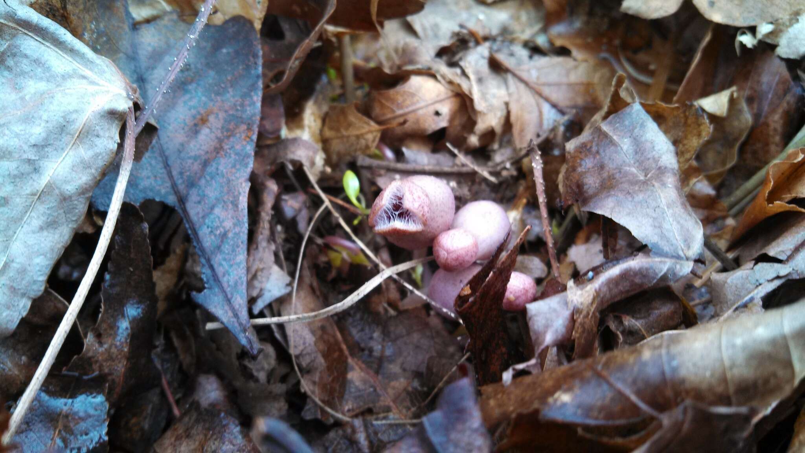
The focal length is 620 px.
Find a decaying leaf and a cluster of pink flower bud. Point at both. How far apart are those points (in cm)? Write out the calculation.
Decaying leaf: at (203, 151), depth ~ 12.2 cm
Cluster of pink flower bud: at (447, 235), depth ~ 11.6 cm
Difference across the image ~ 5.0 cm
Depth difference = 12.2 - 11.6 = 0.6 cm
Straight-line distance = sqrt(difference across the image**2 + depth difference**2) = sqrt(5.0**2 + 0.6**2) = 5.0 cm
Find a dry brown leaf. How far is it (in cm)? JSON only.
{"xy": [596, 298], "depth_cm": 10.4}
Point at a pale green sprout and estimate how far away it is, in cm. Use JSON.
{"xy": [354, 193], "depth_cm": 13.8}
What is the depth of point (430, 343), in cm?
12.8
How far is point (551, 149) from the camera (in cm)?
14.5
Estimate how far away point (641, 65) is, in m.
0.158
